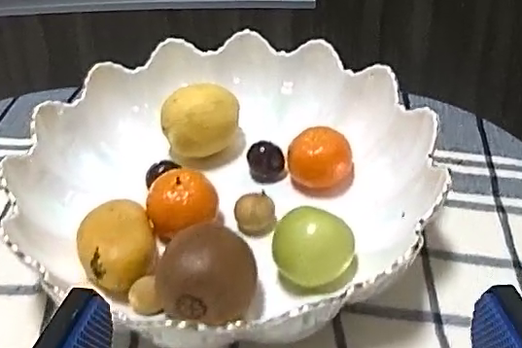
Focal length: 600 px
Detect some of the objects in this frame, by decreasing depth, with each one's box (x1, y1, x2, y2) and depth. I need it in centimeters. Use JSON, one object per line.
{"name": "dark purple grape", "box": [247, 141, 287, 184], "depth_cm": 42.7}
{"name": "yellow mango", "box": [76, 199, 157, 295], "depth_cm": 33.4}
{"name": "brown kiwi", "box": [156, 222, 258, 325], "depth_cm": 30.6}

